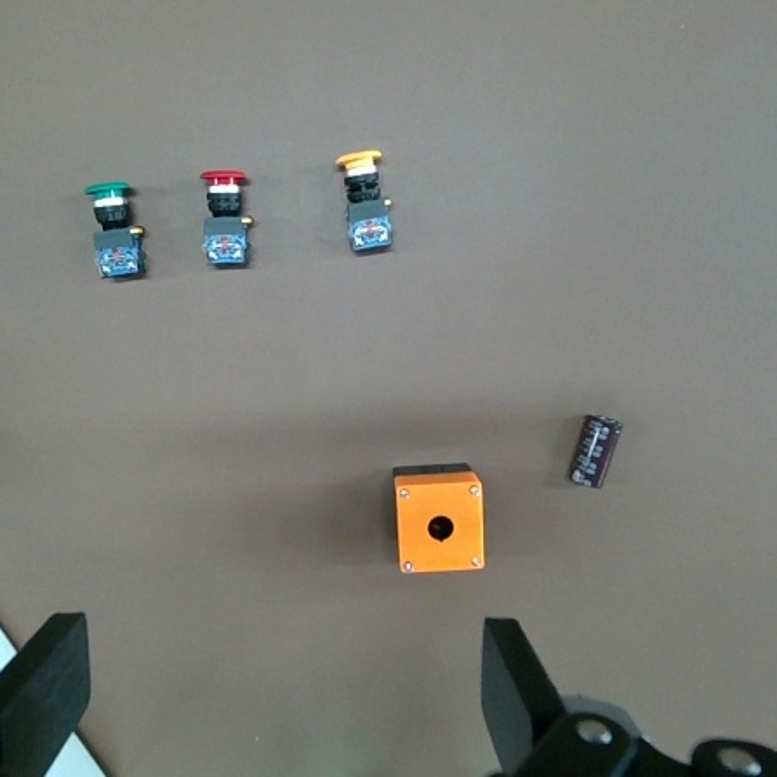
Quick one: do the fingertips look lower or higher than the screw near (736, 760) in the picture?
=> higher
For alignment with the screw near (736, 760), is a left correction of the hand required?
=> nope
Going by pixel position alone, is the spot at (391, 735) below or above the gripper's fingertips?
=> below
